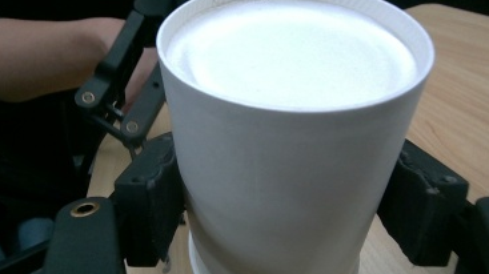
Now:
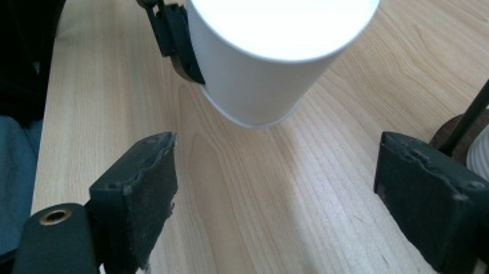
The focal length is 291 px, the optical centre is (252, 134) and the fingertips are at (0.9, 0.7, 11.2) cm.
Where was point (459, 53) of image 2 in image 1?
[476, 148]
